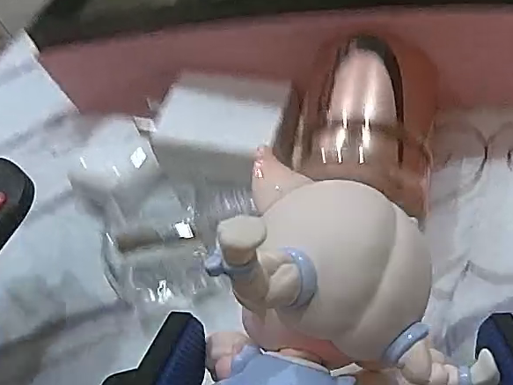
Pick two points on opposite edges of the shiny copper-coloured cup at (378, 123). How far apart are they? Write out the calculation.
Real span ≈ 4.3 cm
Edges: (301, 110), (429, 132)
Apparent span = √((429 − 301)² + (132 − 110)²) = 130 px
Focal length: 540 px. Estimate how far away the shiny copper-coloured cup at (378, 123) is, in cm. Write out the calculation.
Depth = focal length × real span ÷ apparent span = 540 × 4.3 ÷ 130 = 17.9 cm
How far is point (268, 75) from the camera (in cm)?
20.8
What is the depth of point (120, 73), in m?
0.228
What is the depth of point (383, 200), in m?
0.111
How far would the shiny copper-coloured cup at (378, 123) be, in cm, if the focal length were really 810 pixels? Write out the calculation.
Depth = focal length × real span ÷ apparent span = 810 × 4.3 ÷ 130 = 26.8 cm
